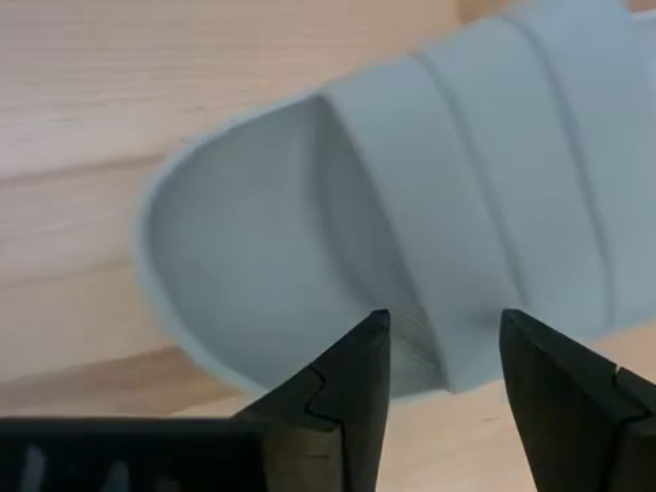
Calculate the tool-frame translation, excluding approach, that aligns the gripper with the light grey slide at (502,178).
16 millimeters to the right, then 35 millimeters up
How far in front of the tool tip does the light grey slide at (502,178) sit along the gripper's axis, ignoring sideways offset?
11 millimeters
